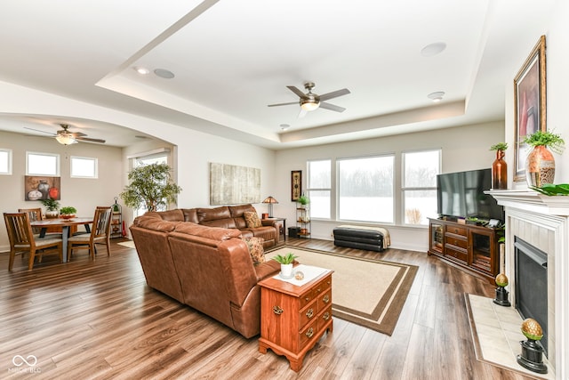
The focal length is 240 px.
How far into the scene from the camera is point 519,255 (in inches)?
102

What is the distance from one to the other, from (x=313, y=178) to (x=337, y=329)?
16.6ft

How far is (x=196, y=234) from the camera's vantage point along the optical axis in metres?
2.32

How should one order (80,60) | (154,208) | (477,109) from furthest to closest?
1. (154,208)
2. (477,109)
3. (80,60)

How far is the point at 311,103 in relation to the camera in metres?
3.39

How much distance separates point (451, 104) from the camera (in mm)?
4402

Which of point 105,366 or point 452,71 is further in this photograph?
point 452,71

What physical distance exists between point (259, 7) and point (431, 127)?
4.49 m

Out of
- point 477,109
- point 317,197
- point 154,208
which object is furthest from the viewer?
point 317,197

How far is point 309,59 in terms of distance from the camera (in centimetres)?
295

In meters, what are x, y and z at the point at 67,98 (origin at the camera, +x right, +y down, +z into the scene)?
(-3.28, -1.38, 3.62)

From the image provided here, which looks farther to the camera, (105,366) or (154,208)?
(154,208)

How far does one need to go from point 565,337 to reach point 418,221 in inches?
165

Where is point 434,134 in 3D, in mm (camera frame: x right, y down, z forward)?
(3307, -1217, 5297)

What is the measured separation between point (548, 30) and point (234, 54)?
2875 mm

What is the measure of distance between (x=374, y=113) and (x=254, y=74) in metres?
2.82

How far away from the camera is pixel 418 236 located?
5.47 metres

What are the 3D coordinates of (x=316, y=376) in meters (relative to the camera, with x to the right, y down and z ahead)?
(0.24, 1.36, 1.75)

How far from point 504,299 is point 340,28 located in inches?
138

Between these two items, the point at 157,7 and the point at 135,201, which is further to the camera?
the point at 135,201

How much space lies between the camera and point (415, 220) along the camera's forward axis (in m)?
5.53

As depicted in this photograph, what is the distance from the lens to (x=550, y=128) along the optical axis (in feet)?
6.10

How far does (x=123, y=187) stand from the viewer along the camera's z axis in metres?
7.53
